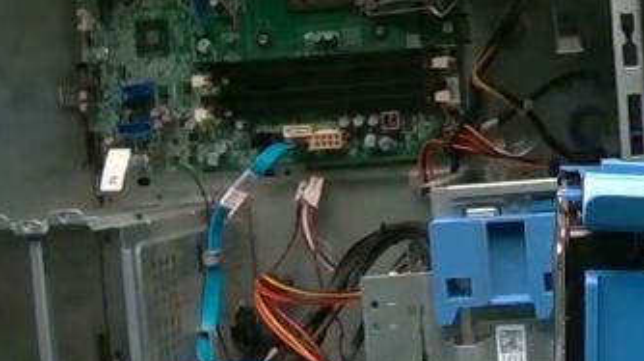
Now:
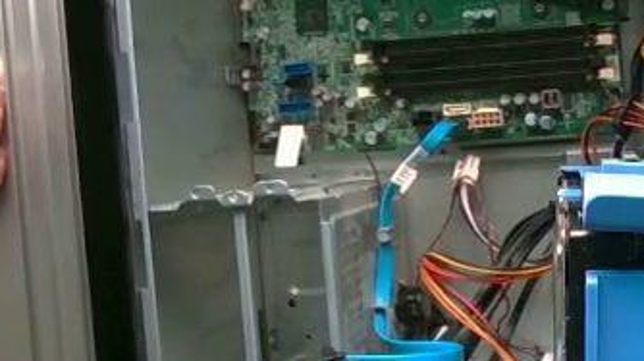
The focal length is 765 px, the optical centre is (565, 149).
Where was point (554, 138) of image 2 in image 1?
[394, 159]
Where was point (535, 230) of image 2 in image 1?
[369, 251]
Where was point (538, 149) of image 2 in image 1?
[379, 170]
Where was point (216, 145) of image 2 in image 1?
[49, 167]
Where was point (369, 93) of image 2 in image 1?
[207, 115]
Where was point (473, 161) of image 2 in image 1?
[316, 182]
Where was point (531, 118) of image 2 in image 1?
[370, 140]
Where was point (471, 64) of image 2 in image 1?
[312, 86]
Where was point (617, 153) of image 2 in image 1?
[453, 175]
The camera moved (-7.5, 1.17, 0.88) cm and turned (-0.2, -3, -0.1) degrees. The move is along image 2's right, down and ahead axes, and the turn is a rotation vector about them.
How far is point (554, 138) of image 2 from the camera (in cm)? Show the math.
In image 1: (394, 159)
Lens distortion: small
Without the rotation = (394, 159) rotated by (0.2, 3, 0.1) degrees = (436, 156)
Shift in x = 436 − 554 = -118 px
Pixels from centre = 436 − 565 = -129 px
Depth = (focal length × move right − pixels from centre × move ahead) ÷ shift = (765 × (-7.5) − (-129) × 0.88) ÷ (-118) = (-5737.5 − (-113.52)) ÷ (-118) = -5623.98 ÷ (-118) = 47.7 cm
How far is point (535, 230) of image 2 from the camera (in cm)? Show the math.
In image 1: (369, 251)
Lens distortion: small
Without the rotation = (369, 251) rotated by (0.2, 3, 0.1) degrees = (411, 247)
Shift in x = 411 − 535 = -124 px
Pixels from centre = 411 − 565 = -154 px
Depth = (focal length × move right − pixels from centre × move ahead) ÷ shift = (765 × (-7.5) − (-154) × 0.88) ÷ (-124) = (-5737.5 − (-135.52)) ÷ (-124) = -5601.98 ÷ (-124) = 45.2 cm
